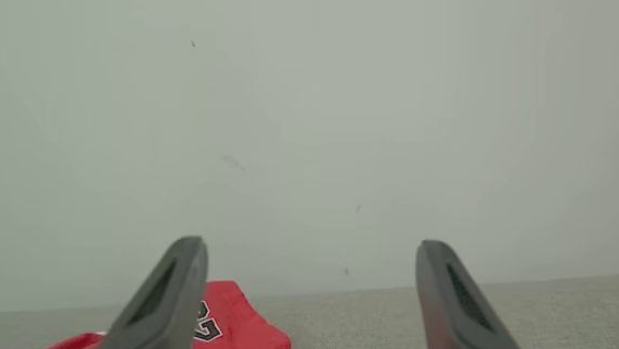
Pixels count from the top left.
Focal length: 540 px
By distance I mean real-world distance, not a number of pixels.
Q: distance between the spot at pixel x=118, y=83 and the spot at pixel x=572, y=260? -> 64.3 cm
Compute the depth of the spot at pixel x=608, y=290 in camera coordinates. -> About 41.3 cm.
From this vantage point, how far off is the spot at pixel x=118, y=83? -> About 72.8 cm from the camera.
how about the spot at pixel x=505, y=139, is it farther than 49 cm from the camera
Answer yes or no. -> Yes.
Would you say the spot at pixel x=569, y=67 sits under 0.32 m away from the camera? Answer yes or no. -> No.
